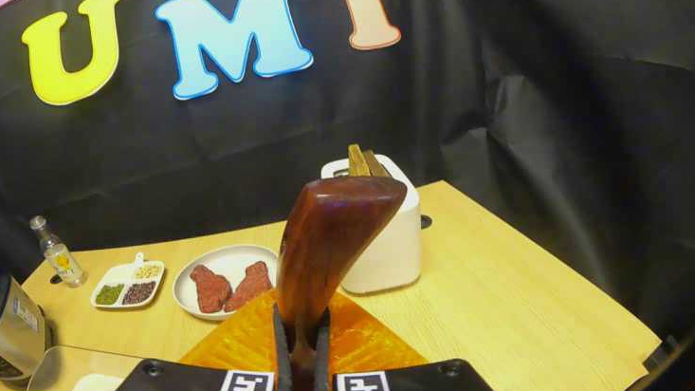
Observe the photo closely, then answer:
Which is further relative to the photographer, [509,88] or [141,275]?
[509,88]

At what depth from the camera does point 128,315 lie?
0.405 m

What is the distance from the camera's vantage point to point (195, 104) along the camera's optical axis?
0.672 metres

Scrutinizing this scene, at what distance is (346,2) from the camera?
26.22 inches

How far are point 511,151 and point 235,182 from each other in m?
0.770

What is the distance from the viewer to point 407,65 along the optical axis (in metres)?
0.767

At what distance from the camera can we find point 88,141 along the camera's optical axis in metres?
0.583

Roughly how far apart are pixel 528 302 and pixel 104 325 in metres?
0.682

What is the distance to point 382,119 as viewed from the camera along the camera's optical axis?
2.648ft

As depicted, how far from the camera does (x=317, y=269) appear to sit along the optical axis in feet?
0.308

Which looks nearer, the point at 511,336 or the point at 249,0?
the point at 511,336

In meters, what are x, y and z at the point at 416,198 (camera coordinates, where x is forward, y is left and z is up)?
(0.385, -0.089, -0.006)

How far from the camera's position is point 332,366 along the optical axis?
0.085 meters

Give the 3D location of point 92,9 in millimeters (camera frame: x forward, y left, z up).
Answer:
(434, 654, 535)

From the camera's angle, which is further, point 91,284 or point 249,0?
point 249,0

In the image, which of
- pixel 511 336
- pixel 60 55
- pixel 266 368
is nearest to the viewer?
pixel 266 368

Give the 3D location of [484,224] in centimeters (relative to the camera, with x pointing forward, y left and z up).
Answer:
(55.4, -26.8, -7.0)

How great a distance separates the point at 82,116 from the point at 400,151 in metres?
0.899

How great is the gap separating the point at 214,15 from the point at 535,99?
880 millimetres

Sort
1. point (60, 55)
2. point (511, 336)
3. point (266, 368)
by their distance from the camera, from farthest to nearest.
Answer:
point (60, 55) → point (511, 336) → point (266, 368)

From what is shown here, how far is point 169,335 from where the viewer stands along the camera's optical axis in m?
0.375

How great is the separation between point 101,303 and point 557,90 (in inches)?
45.45

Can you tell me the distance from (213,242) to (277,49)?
21.90 inches
